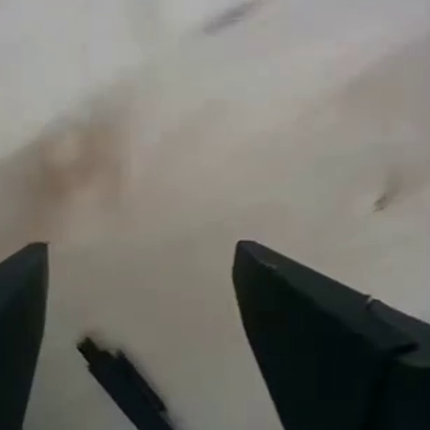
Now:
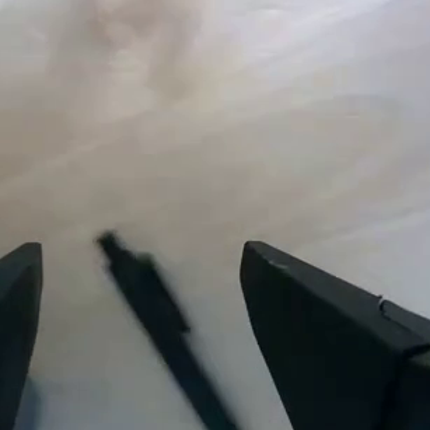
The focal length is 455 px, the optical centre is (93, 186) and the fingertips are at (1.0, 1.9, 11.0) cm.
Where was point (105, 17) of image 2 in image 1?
[60, 172]
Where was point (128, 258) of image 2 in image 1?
[105, 356]
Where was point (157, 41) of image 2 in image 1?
[101, 184]
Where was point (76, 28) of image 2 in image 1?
[39, 183]
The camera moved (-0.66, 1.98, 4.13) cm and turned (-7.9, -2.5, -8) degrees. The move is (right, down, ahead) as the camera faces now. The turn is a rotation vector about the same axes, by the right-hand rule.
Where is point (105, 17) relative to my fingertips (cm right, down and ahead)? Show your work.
Match in image 1: (60, 172)
Lens distortion: small
Without the rotation = (60, 172) rotated by (7.9, 2.5, 8) degrees = (86, 106)
Parallax in y = 106 − 17 = 89 px
Pixels from centre = 106 − 186 = -80 px
Depth = (focal length × move down − pixels from centre × move ahead) / parallax = (455 × 1.98 − (-80) × 4.13) / 89 = (900.9 − (-330.4)) / 89 = 1231.3 / 89 = 13.8 cm
Right of the camera = (x − centre x) × depth / focal length = (105 − 93) × 13.8 / 455 = 0.4 cm
Down from the camera = (y − centre y) × depth / focal length = (17 − 186) × 13.8 / 455 = -5.1 cm
From the fingertips = (right, down, depth) − fingertips = (0.4, -5.1, 13.8) − (1.0, 1.9, 11.0) = (-0.6, -7.0, 2.8) cm
Is that point where the fingertips would close? no
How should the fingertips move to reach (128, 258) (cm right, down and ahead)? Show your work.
Match in image 1: (105, 356)
Lens distortion: small
Without the rotation = (105, 356) rotated by (7.9, 2.5, 8) degrees = (105, 289)
Parallax in y = 289 − 258 = 31 px
Pixels from centre = 289 − 186 = 103 px
Depth = (focal length × move down − pixels from centre × move ahead) / parallax = (455 × 1.98 − 103 × 4.13) / 31 = (900.9 − 425.39) / 31 = 475.51 / 31 = 15.3 cm
Right of the camera = (x − centre x) × depth / focal length = (128 − 93) × 15.3 / 455 = 1.2 cm
Down from the camera = (y − centre y) × depth / focal length = (258 − 186) × 15.3 / 455 = 2.4 cm
From the fingertips = (right, down, depth) − fingertips = (1.2, 2.4, 15.3) − (1.0, 1.9, 11.0) = (0.2, 0.5, 4.3) cm
Is that point where the fingertips would close? no
